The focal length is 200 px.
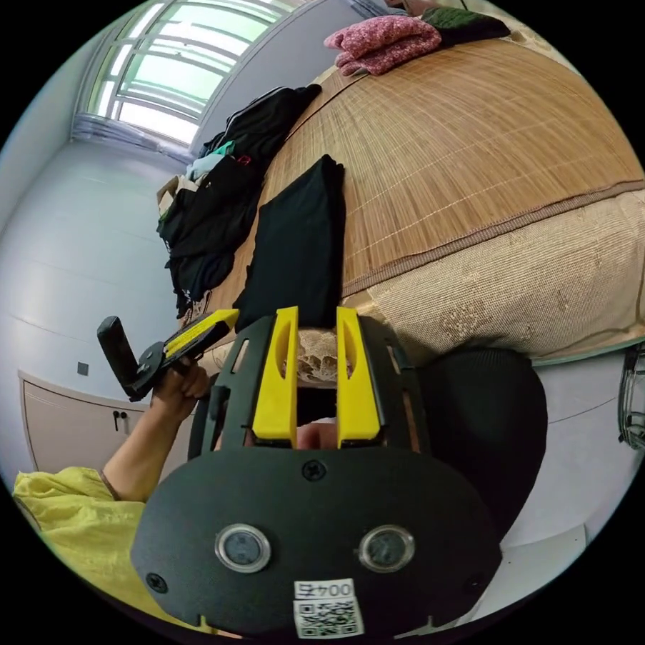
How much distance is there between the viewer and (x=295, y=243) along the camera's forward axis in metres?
0.294

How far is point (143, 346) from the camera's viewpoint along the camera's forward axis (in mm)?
1422

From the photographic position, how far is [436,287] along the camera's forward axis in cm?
16.1

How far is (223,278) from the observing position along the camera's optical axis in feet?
2.119

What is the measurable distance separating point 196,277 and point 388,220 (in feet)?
2.717

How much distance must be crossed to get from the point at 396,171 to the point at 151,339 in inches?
86.36

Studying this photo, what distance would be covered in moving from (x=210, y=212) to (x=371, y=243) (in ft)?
2.268

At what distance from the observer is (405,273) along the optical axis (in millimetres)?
186

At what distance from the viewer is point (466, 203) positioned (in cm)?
14.1

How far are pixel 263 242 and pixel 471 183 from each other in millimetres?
364

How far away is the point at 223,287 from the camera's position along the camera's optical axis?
0.631 meters

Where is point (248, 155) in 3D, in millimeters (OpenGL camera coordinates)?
(-303, 686, -616)

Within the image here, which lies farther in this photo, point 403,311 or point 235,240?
point 235,240

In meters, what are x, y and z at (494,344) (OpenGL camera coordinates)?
(0.157, -0.020, -0.141)

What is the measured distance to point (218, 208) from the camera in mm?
611

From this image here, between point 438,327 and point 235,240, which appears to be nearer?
point 438,327

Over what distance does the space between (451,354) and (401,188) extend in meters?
0.199

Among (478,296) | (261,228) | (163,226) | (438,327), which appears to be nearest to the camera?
(478,296)

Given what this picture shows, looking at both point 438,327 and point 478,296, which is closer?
point 478,296

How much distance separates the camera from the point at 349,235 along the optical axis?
0.831 ft

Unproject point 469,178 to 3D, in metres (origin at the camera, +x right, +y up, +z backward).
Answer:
(0.151, 0.145, -0.138)

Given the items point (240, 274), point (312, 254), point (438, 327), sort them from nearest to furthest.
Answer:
point (438, 327)
point (312, 254)
point (240, 274)

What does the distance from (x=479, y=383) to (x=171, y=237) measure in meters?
1.075
